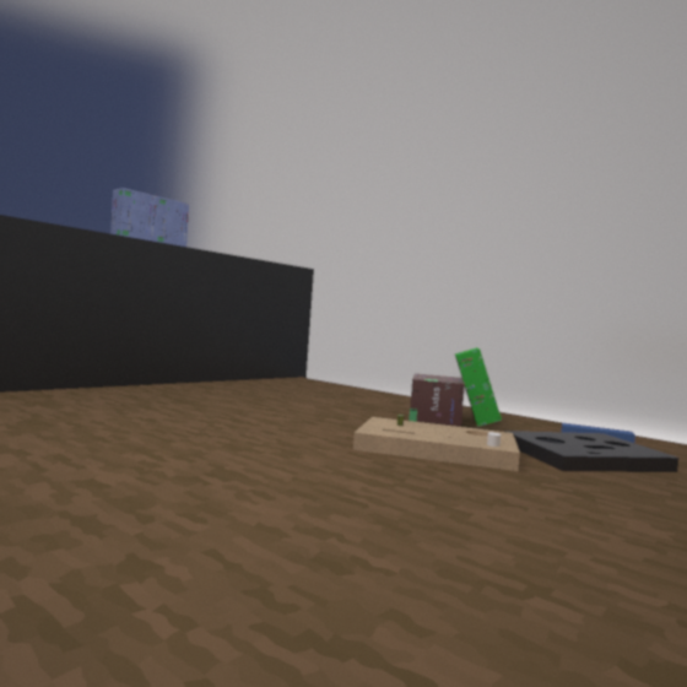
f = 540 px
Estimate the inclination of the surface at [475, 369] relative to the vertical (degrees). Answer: 0
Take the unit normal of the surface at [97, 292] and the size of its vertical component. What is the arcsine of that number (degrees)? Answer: 0
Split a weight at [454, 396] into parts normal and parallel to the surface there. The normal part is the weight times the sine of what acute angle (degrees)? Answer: 0
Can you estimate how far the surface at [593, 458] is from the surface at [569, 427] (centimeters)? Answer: 21.1
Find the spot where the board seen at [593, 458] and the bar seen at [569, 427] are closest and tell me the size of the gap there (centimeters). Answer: 5.4
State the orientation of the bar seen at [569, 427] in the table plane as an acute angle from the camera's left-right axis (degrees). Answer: 21
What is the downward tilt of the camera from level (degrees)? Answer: 3
